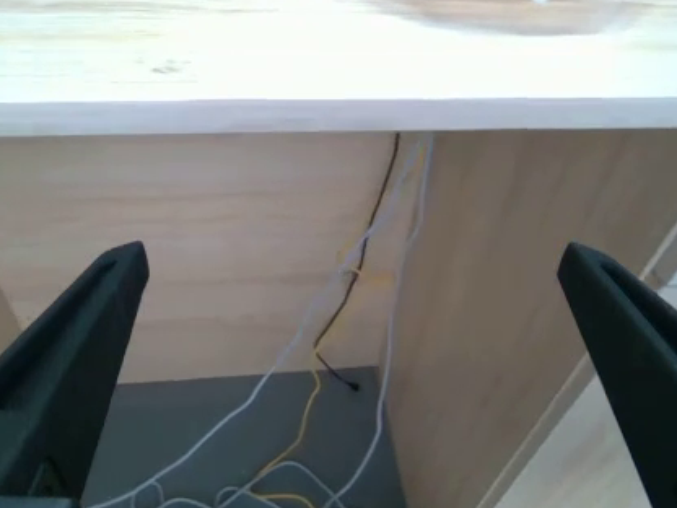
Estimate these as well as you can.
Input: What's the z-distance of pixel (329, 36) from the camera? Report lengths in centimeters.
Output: around 33.1 cm
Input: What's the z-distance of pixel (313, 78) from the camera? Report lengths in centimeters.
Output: around 29.5 cm
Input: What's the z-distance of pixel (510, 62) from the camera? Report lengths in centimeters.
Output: around 32.5 cm
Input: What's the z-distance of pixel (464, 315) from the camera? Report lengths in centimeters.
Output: around 75.3 cm
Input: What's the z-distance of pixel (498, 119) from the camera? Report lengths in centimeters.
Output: around 30.9 cm
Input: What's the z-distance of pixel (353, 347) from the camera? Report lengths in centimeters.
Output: around 121.2 cm
